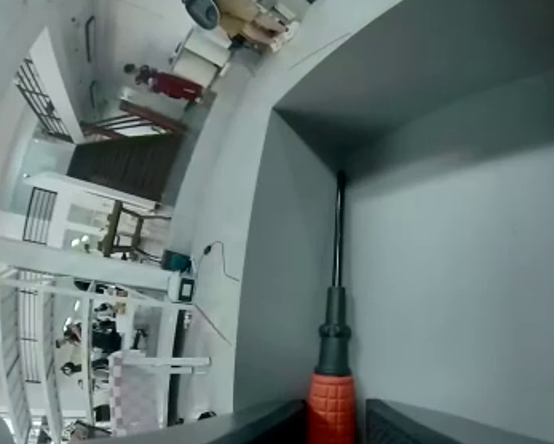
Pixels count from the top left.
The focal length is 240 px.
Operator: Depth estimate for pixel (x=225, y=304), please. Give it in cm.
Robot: 177.2 cm
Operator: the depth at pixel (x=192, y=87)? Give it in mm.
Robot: 4090 mm
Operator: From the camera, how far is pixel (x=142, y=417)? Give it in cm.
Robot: 163.7 cm
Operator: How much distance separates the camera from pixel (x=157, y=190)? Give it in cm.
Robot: 481.9 cm
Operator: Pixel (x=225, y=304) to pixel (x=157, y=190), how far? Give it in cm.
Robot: 382.6 cm
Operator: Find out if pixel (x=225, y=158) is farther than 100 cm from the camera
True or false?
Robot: True
